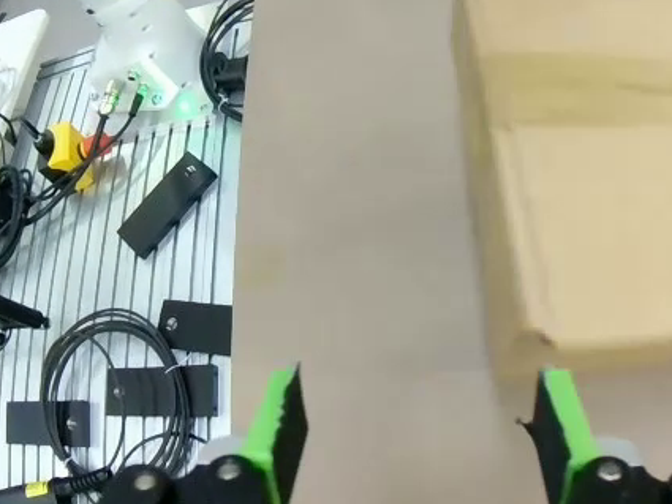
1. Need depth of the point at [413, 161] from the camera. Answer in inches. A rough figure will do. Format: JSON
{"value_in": 20}
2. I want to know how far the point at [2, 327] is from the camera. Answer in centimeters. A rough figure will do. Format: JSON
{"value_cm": 67}
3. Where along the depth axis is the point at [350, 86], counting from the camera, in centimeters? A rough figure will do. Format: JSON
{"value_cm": 56}
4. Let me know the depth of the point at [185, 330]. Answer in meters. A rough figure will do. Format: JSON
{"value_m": 0.66}
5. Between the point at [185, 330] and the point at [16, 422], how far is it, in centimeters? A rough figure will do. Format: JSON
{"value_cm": 30}
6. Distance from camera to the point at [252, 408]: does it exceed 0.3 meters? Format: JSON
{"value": true}
